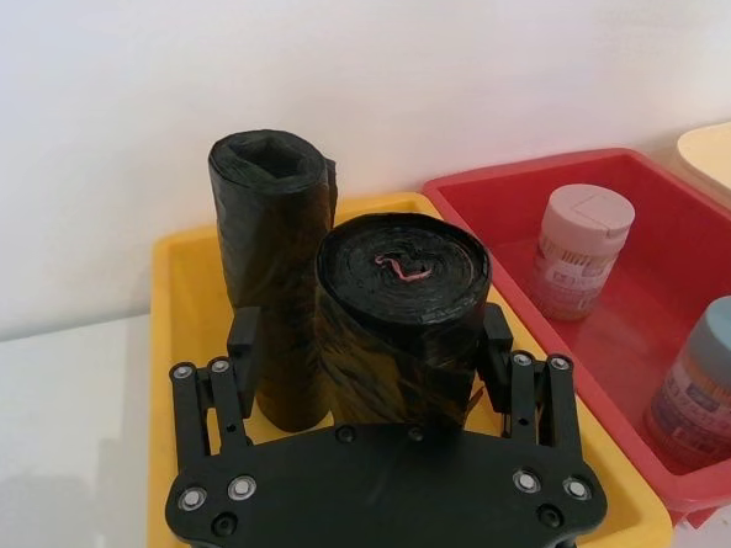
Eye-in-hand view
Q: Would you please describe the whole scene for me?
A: A black gripper is positioned around a black roll in a yellow bin, with another, taller black roll standing beside it. To the right, a red bin holds two small containers, one with a pink lid and one with a blue lid. The bins sit on a white surface in front of a plain white wall.
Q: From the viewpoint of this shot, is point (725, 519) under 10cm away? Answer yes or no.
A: No.
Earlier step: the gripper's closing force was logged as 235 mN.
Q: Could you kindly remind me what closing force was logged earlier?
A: 235 mN
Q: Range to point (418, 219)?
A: ~14.9cm.
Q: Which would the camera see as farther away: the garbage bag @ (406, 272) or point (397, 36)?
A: Point (397, 36).
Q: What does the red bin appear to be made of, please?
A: It appears to be made of smooth plastic.
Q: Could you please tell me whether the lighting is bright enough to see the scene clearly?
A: Yes, it's bright enough.
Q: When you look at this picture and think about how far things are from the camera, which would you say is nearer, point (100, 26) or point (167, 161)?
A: Point (100, 26).
